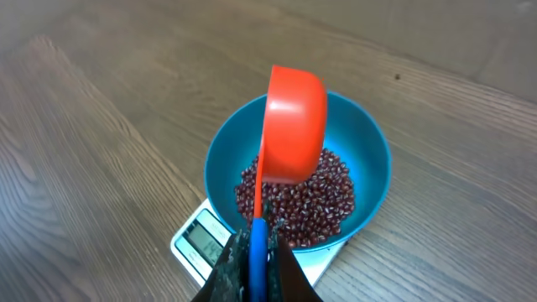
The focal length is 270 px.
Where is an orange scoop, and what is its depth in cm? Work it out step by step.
Position in the image: (295, 110)
Edges: (260, 141), (321, 149)
Span in the image = sqrt((321 - 260)^2 + (149 - 141)^2) = 62 px
Real span ≈ 3.0 cm
Distance = focal length * real span / span in the image = 270 * 3.0 / 62 = 13.1 cm
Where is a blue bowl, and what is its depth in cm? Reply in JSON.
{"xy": [355, 139], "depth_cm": 28.8}
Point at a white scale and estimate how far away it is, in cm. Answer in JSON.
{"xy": [198, 242], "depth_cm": 31.4}
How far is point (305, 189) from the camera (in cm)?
27.6
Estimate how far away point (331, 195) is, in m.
0.279
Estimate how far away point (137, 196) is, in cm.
38.2
